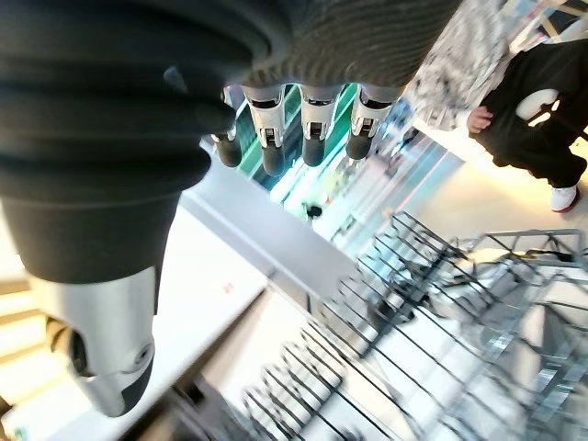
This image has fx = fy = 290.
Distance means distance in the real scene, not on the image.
The distance of the point at [186, 74] from the point at [39, 295] is about 6.9 centimeters.
The distance of the point at [282, 70] from the point at [75, 226] is about 6.7 centimeters.
The distance of the point at [98, 367] from the point at [95, 118] is about 8.1 centimeters.
Of the point at [186, 74] and the point at [282, 70], the one nearer the lens is the point at [186, 74].
The depth of the point at [98, 367] is 9.4 centimeters.
Checking the point at [39, 295] against the point at [95, 118], the farther from the camera turns out to be the point at [39, 295].
